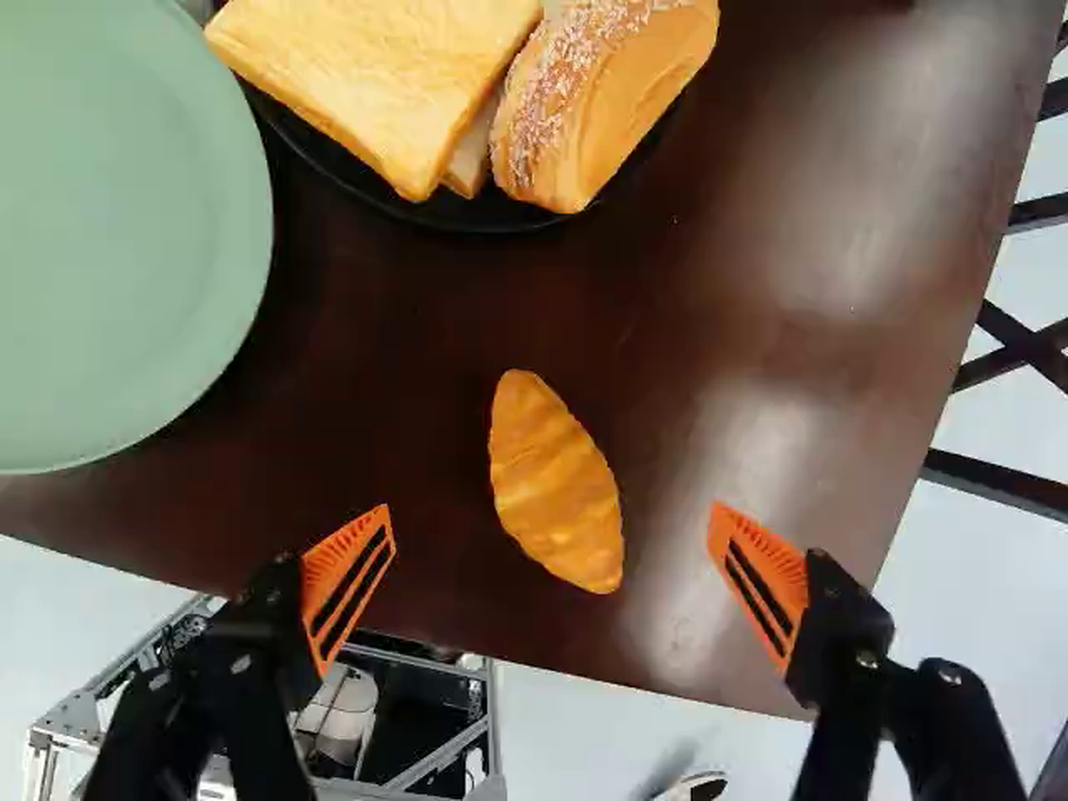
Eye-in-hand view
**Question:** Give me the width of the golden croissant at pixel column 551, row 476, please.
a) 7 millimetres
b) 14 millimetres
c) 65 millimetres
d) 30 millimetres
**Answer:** c

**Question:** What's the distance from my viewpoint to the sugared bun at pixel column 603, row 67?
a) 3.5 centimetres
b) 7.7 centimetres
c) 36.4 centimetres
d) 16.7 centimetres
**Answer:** d

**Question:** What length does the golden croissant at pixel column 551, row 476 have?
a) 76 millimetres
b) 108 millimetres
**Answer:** b

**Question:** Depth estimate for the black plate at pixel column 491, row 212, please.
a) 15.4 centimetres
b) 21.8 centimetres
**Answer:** b

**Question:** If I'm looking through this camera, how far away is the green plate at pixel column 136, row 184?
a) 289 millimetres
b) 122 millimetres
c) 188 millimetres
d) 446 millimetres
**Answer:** c

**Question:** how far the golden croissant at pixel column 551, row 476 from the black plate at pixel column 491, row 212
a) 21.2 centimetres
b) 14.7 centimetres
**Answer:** b

